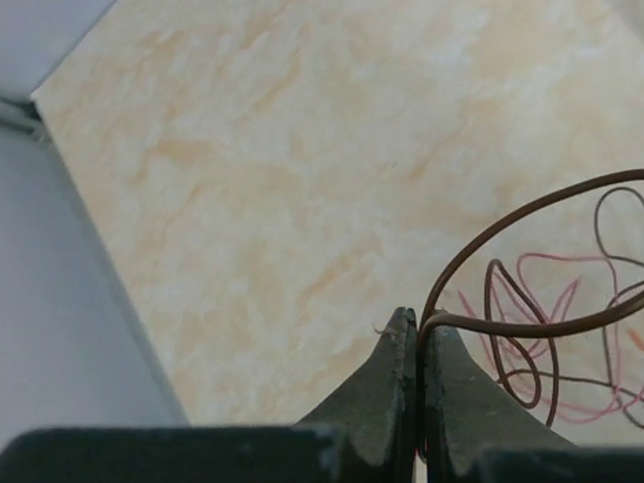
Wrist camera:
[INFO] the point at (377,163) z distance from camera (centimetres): 39
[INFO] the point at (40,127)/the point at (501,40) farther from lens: point at (40,127)
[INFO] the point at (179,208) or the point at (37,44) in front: point at (179,208)
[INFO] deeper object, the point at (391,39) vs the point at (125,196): point at (125,196)
